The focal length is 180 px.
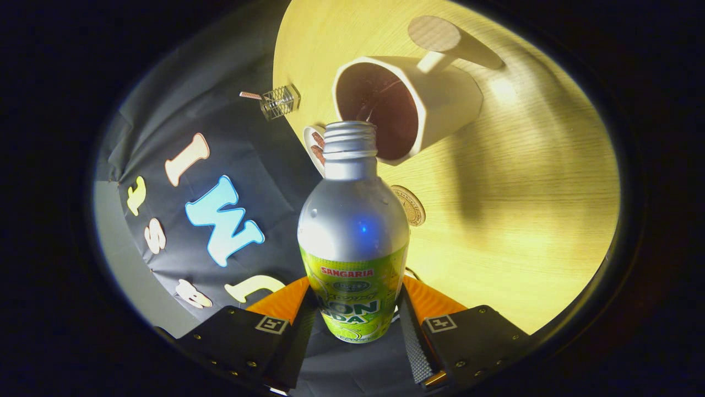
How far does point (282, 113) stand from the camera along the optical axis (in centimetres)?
46.1

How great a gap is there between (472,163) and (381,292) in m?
0.179

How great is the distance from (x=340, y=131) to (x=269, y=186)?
0.671 meters

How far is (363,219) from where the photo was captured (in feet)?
0.263

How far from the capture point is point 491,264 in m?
0.222

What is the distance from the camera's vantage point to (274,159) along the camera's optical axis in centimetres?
65.7

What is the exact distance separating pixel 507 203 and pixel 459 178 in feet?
0.237

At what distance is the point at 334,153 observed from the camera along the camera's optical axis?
0.083m

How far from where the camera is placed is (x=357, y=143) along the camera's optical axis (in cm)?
8.2

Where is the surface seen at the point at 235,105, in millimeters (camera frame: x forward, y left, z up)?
(581, 590, 551)

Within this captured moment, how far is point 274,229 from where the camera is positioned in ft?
2.157

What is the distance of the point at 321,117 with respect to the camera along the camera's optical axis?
16.33 inches

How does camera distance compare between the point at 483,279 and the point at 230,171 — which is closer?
the point at 483,279

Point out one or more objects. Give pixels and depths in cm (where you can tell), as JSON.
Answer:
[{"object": "cup", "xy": [405, 105]}, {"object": "uncapped aluminium soda bottle", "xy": [352, 242], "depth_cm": 7.9}]

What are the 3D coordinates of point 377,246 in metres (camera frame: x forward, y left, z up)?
(0.081, -0.009, -0.021)

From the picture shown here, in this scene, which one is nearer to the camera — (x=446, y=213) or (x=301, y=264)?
(x=446, y=213)

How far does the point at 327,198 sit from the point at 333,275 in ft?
0.146
